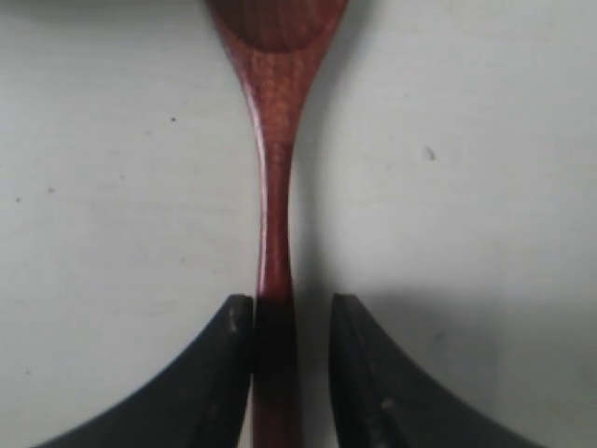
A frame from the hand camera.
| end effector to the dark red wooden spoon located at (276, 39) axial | 0.020 meters |
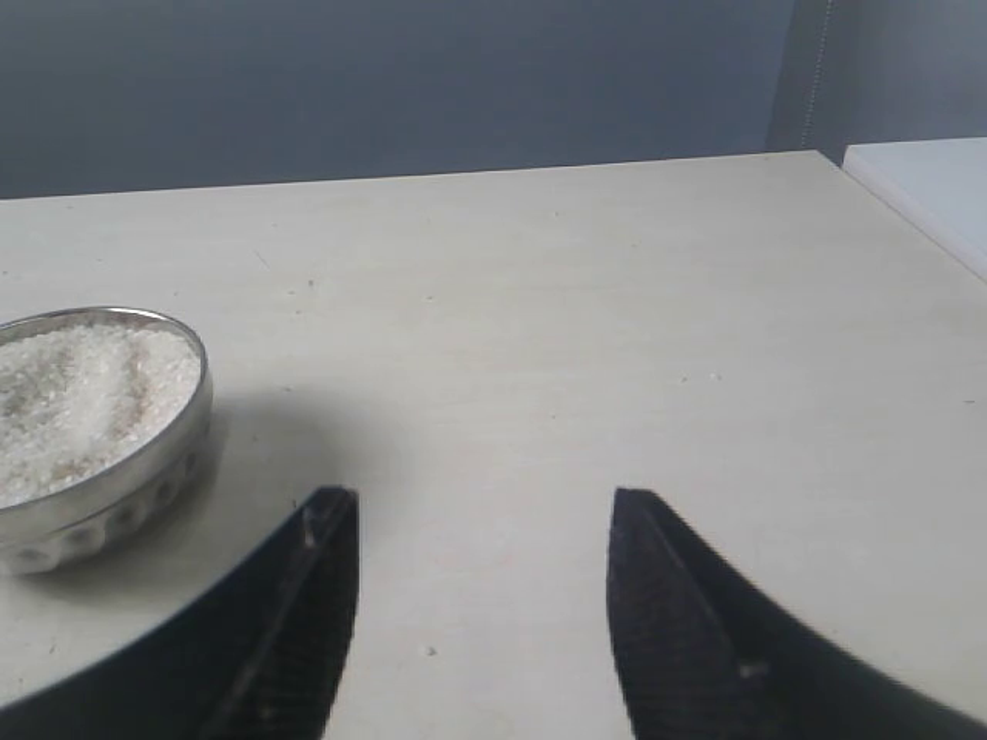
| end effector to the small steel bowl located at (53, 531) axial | 0.139 meters |
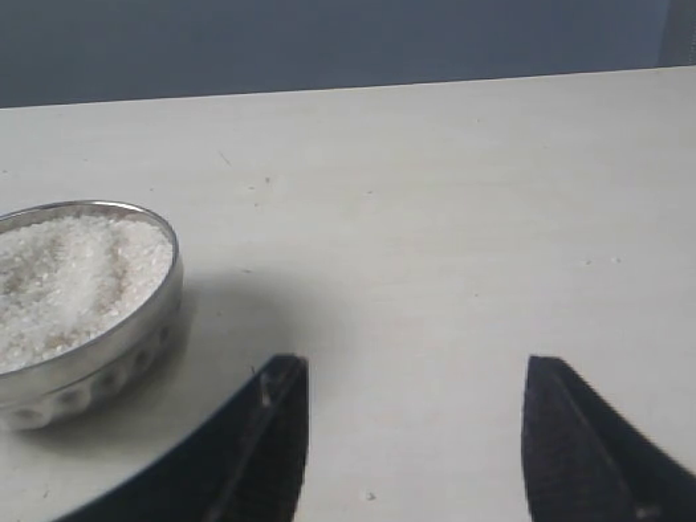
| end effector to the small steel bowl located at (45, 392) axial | 0.139 meters |
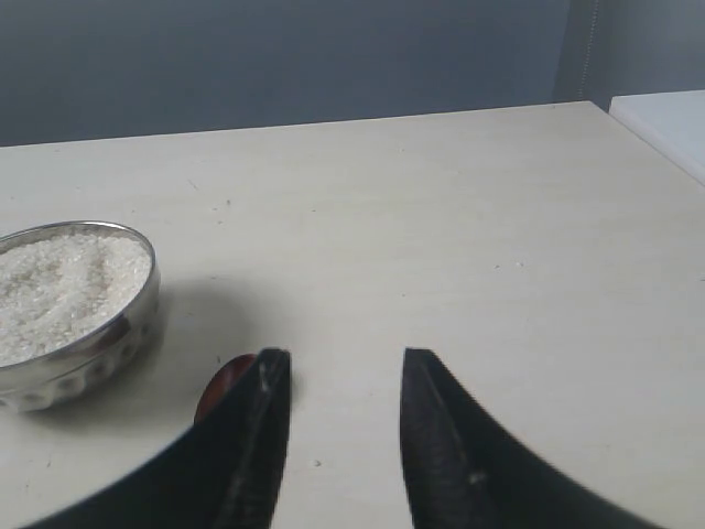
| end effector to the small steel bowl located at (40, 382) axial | 0.139 meters |
